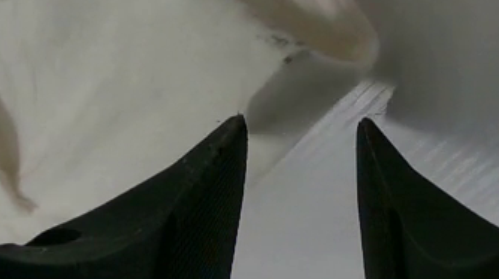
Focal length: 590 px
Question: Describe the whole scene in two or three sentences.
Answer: A close-up view shows a soft, cream-coloured piece of fabric lying on a pale grey surface. Two dark gripper fingers reach in from the bottom of the picture. The fabric has a raised fold near the top, which casts a shadow.

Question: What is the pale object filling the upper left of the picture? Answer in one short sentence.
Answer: It is a piece of cream-coloured fabric.

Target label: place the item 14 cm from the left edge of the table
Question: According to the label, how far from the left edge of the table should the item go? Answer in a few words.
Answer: 14 cm

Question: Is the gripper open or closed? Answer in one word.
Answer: Open

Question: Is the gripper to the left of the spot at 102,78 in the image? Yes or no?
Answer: No.

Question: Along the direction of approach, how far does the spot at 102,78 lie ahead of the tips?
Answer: 3.6 cm.

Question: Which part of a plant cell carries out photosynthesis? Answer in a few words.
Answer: The chloroplast

